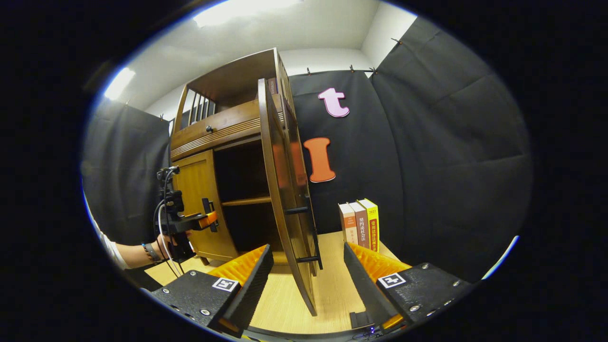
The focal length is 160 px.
[request] What depth would a depth sensor at the camera report for the point at column 344, row 222, in millimeters?
[reply] 452
[request] What depth would a depth sensor at the camera report for the point at column 270, row 89, in millimeters?
[reply] 632
[request] What depth would a depth sensor at the camera report for the point at column 337, row 77, in millimeters?
[reply] 939
[request] What depth would a depth sensor at the camera report for the point at column 317, row 206, in millimeters?
[reply] 913
[request] What depth would a depth sensor at the camera report for the point at column 334, row 275, in millimeters?
[reply] 419
